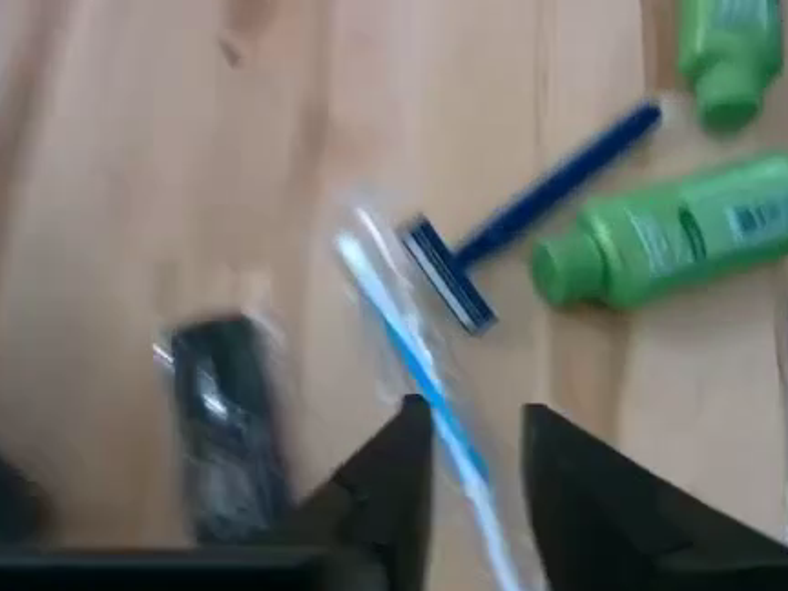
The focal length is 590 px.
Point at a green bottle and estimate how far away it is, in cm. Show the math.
Position in the image: (694, 228)
Endpoints: (663, 182), (689, 283)
Span in the image = √((689 - 663)² + (283 - 182)²) = 104 px
True span ≈ 3.5 cm
Depth = focal length × true span / span in the image = 590 × 3.5 / 104 = 19.9 cm
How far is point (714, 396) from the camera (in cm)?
20.5
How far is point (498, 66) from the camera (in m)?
0.228
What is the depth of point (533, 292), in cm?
20.6
